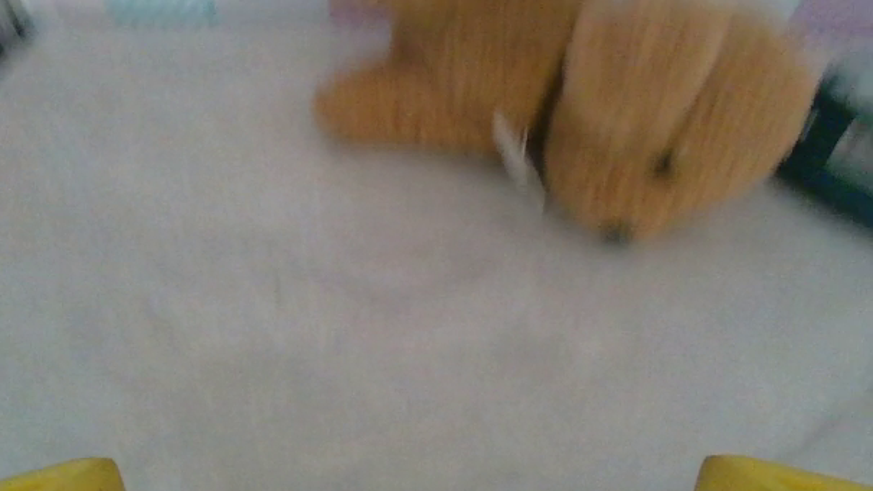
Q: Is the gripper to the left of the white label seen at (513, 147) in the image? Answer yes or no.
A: yes
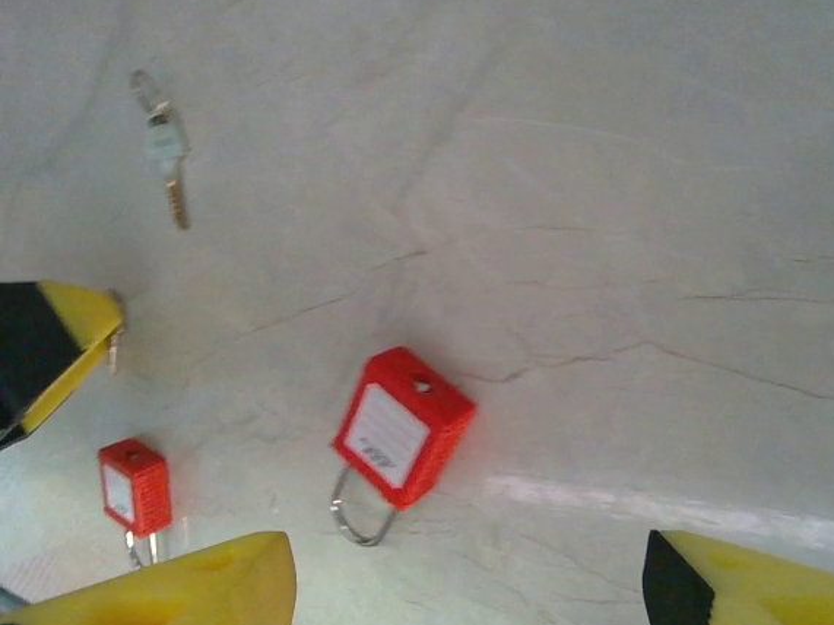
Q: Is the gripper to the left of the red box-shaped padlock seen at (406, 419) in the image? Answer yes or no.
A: no
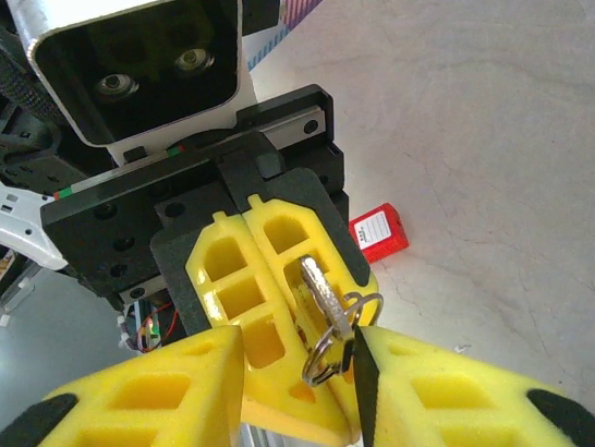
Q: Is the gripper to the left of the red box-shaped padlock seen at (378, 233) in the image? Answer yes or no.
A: yes
